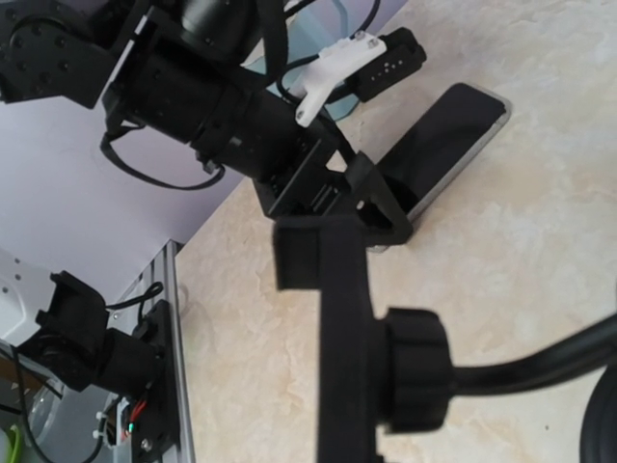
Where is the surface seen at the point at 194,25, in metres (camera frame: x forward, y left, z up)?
(0.241, 0.057, 0.107)

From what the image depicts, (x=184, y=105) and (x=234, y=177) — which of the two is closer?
(x=184, y=105)

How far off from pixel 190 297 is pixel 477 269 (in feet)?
1.149

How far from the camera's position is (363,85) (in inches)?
11.98

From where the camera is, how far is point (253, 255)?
49.0 cm

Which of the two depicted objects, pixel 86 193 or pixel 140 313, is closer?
pixel 140 313

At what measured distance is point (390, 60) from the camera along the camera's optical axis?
0.298 metres

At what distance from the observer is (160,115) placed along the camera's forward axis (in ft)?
0.893

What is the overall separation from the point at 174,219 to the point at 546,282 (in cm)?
51.9

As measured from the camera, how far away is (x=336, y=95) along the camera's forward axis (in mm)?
327

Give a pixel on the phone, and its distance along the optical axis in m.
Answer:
(443,145), 0.353 m

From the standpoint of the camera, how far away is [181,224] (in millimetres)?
671

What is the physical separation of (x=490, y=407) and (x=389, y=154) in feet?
0.720

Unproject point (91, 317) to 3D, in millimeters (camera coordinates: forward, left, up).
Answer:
(440, 201, -81)

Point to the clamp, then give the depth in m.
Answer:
[337, 318], 0.094 m

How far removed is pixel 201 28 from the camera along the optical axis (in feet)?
0.792

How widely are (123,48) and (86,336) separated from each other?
285mm

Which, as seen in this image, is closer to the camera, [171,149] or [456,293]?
[456,293]

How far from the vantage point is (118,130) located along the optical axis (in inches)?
11.11
